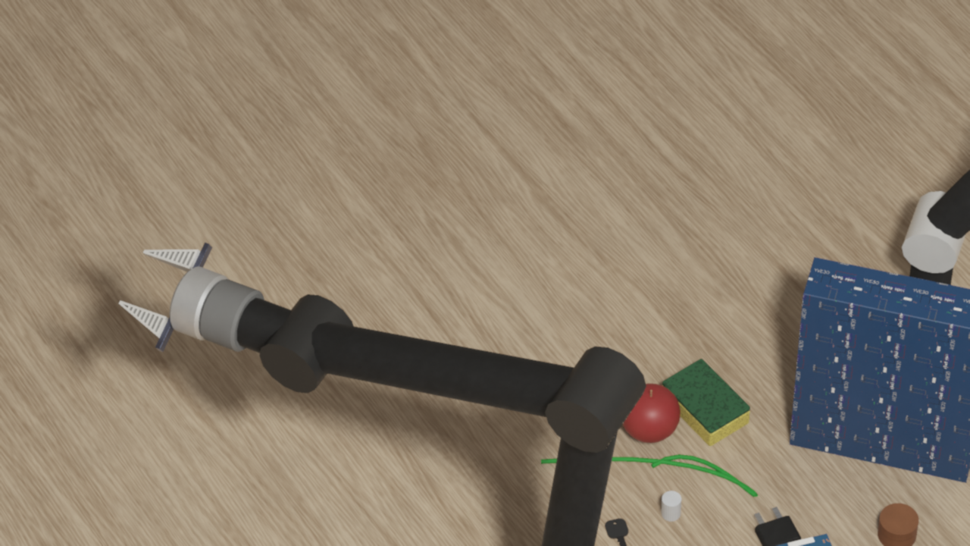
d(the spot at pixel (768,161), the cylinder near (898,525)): 0.6 metres.
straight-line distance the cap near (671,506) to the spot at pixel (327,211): 0.6 metres.
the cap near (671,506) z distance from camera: 3.5 metres.
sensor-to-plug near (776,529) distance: 3.5 metres.
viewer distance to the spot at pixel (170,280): 3.7 metres.
